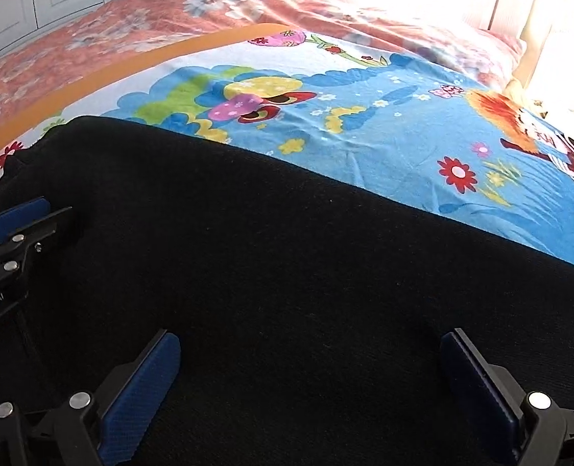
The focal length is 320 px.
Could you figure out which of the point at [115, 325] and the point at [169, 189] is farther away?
The point at [169, 189]
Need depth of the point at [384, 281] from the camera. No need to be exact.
12 cm
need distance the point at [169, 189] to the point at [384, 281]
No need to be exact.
12 cm
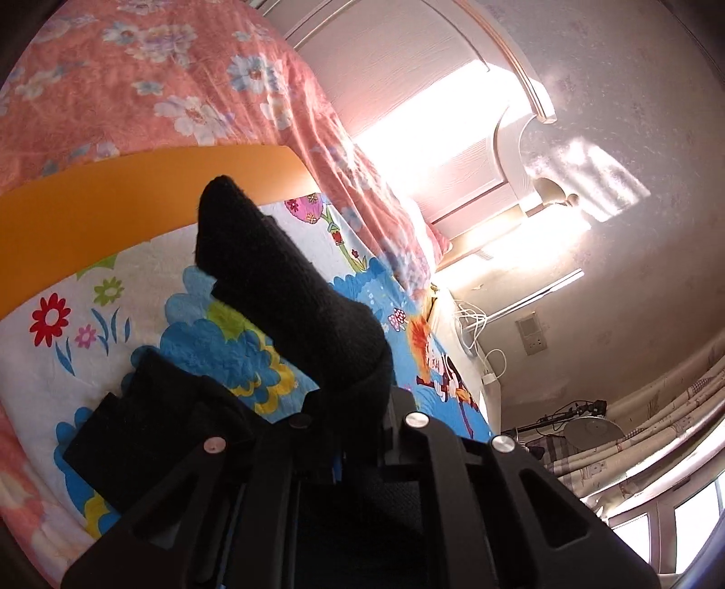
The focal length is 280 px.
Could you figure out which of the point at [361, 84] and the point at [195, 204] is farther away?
The point at [361, 84]
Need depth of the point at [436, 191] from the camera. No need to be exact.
79 cm
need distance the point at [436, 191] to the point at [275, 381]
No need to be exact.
74 cm
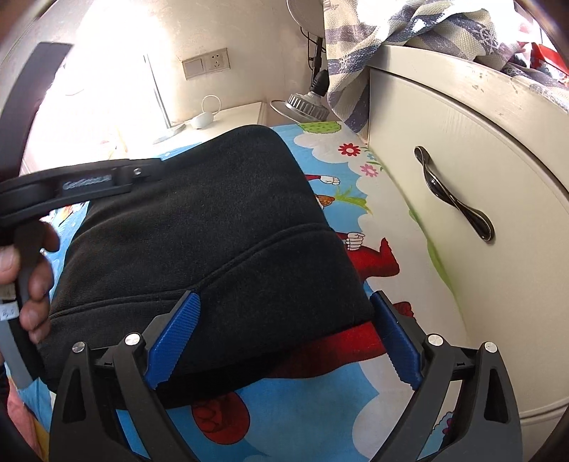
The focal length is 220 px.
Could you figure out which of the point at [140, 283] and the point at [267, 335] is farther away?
The point at [140, 283]
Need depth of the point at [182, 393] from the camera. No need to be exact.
12 cm
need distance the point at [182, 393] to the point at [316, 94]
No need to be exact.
59 cm
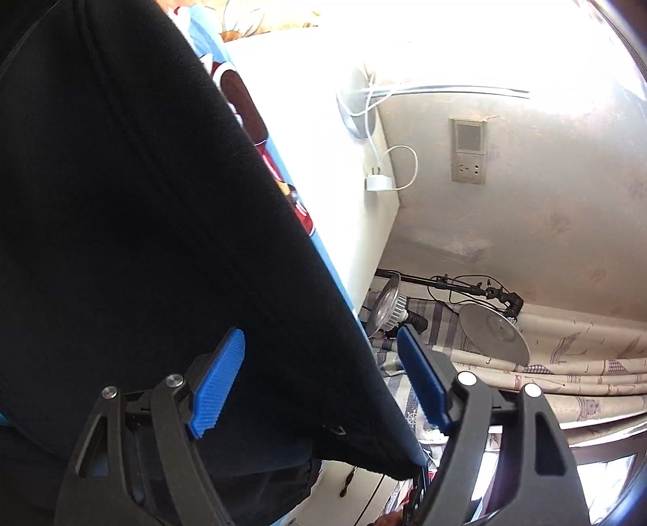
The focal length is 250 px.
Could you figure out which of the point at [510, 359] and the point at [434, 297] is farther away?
The point at [434, 297]
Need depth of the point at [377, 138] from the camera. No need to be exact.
39 cm
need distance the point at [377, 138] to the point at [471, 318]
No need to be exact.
60 cm
